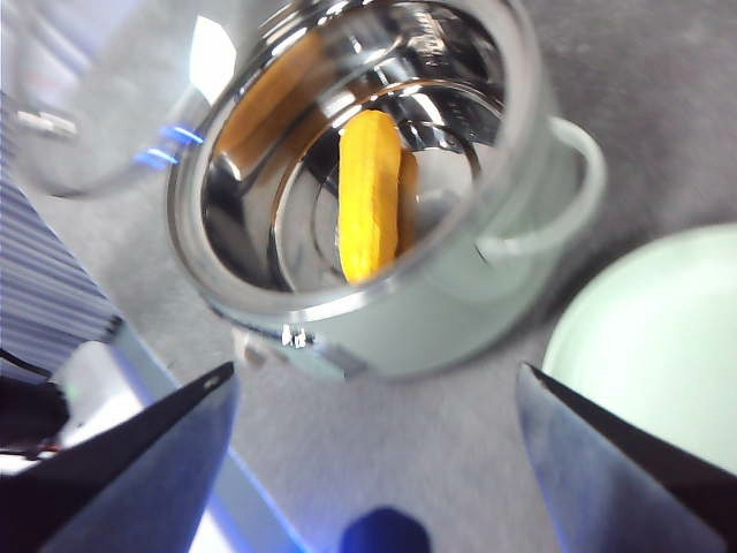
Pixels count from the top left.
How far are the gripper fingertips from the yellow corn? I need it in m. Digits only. 0.208
